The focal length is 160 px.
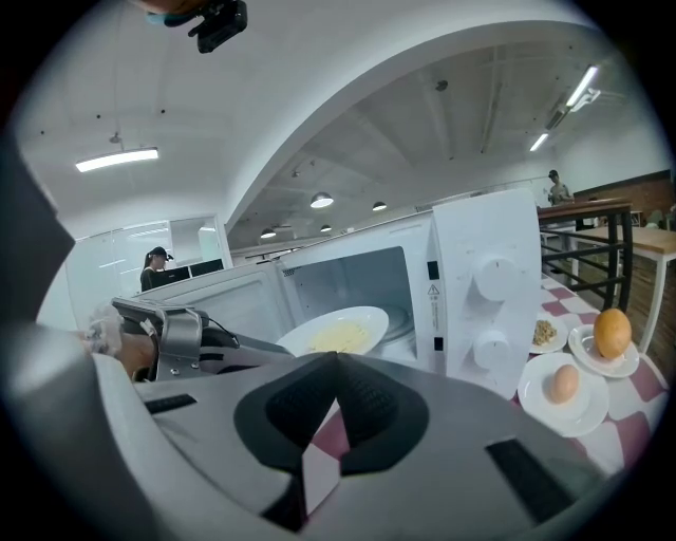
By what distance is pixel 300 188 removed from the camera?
361.9 cm

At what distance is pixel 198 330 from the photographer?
0.09 metres

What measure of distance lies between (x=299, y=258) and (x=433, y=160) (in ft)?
15.43

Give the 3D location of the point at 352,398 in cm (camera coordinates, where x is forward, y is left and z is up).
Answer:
(8.3, -1.0, -7.9)

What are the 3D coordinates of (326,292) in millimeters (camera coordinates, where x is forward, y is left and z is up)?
(496, 28, -65)

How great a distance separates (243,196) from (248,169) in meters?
0.41

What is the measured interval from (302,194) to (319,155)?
4.264 feet

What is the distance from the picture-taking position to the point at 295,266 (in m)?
0.32

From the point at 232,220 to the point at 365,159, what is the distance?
3066 millimetres

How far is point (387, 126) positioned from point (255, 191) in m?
2.43

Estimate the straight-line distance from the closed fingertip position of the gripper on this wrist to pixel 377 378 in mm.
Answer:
47

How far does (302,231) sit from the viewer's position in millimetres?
5243

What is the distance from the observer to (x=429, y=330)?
0.606 ft

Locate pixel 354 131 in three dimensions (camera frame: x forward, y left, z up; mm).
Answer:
(2180, -315, 2377)

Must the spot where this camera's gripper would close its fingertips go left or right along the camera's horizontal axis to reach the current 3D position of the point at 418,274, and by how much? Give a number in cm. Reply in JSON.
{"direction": "right", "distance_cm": 10.7}

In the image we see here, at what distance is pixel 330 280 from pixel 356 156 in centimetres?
346.0

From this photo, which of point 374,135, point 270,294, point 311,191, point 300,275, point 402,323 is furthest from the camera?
point 311,191

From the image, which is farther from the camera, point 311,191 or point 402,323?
point 311,191

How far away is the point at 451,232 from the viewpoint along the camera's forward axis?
0.12 m

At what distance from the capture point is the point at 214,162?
7.786ft

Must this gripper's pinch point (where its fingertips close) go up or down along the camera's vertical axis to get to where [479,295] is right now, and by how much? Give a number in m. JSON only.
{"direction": "up", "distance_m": 0.031}

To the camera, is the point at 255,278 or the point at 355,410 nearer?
the point at 355,410

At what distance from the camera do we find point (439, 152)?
2803 millimetres

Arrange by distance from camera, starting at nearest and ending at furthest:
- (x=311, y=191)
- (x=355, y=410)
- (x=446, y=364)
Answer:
1. (x=355, y=410)
2. (x=446, y=364)
3. (x=311, y=191)

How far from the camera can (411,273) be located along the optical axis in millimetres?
185

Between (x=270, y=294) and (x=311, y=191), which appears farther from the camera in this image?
(x=311, y=191)

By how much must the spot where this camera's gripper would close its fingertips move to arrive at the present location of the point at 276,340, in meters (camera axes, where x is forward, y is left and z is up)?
(0.233, 0.131, -0.108)
